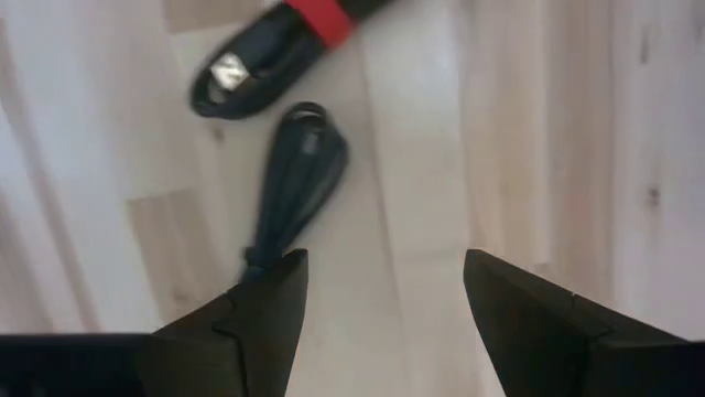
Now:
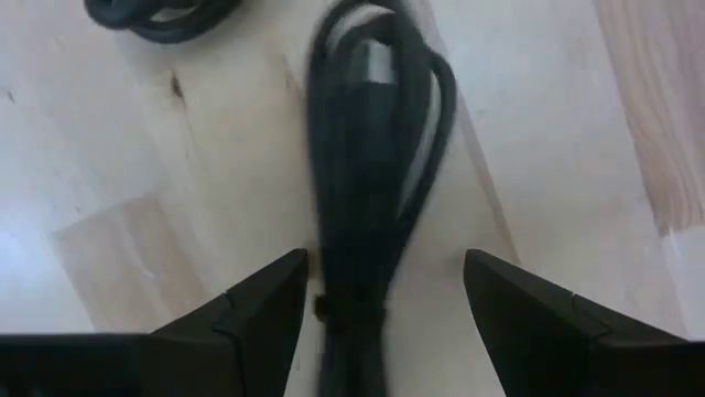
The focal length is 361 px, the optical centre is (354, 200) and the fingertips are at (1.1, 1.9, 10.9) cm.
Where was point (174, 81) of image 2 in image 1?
[218, 131]
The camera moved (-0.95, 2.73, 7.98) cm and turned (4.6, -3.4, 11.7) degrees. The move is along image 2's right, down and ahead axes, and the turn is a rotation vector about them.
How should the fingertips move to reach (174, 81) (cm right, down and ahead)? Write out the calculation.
Same point in image 1: (218, 131)
Lens distortion: small
Corrected for the turn = (218, 131) rotated by (-4.6, 3.4, -11.7) degrees = (235, 187)
Disparity in y = 187 - 81 = 106 px
Pixels from centre = 187 - 200 = -13 px
Depth = (focal length × move down - pixels from centre × move ahead) / disparity = (361 × 2.73 - (-13) × 7.98) / 106 = (985.53 - (-103.74)) / 106 = 1089.27 / 106 = 10.3 cm
Right of the camera = (x - centre x) × depth / focal length = (174 - 354) × 10.3 / 361 = -5.1 cm
Down from the camera = (y - centre y) × depth / focal length = (81 - 200) × 10.3 / 361 = -3.4 cm
From the fingertips = (right, down, depth) - fingertips = (-5.1, -3.4, 10.3) - (1.1, 1.9, 10.9) = (-6.2, -5.3, -0.6) cm
Between the fingers? no
